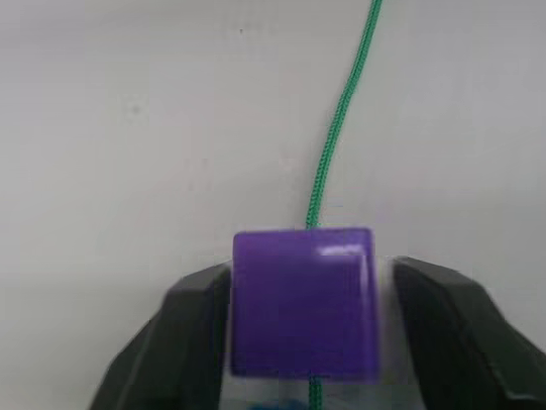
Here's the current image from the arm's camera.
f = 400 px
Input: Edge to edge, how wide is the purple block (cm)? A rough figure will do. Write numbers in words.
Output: three centimetres
